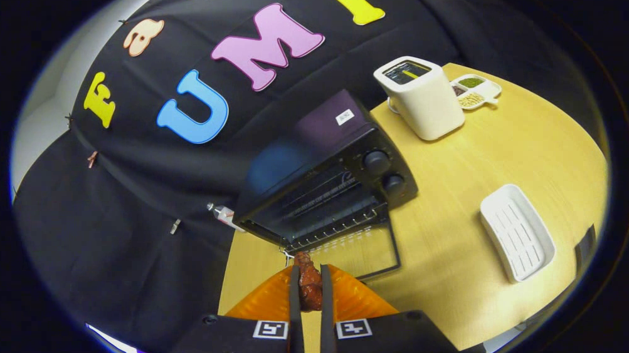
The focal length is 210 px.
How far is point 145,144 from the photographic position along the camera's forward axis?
0.744 metres

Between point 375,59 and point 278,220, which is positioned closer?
point 278,220

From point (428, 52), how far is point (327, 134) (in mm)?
727

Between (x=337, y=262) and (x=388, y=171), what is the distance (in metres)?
0.231

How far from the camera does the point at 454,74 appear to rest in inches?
18.49

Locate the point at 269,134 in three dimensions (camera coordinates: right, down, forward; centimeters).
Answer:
(-18.1, -19.7, 81.3)

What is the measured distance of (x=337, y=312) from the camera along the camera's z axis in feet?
0.251

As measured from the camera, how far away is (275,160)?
417 millimetres

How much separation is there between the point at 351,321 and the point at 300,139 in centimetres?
36.8

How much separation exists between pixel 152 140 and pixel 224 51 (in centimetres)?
58.6

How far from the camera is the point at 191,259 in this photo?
82.3 centimetres

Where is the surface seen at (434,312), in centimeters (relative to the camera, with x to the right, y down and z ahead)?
(17.5, 21.9, 19.0)

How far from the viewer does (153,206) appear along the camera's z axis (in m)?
0.821

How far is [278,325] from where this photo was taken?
2.33 inches

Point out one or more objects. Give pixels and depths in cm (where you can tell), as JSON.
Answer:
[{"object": "toaster oven", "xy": [327, 182]}, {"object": "food", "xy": [310, 282], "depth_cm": 10.8}, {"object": "wooden table", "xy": [465, 201], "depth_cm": 27.4}]

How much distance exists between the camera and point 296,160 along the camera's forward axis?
34.5cm

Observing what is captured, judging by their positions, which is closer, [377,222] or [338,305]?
[338,305]

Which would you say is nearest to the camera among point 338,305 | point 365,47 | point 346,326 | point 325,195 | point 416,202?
point 346,326
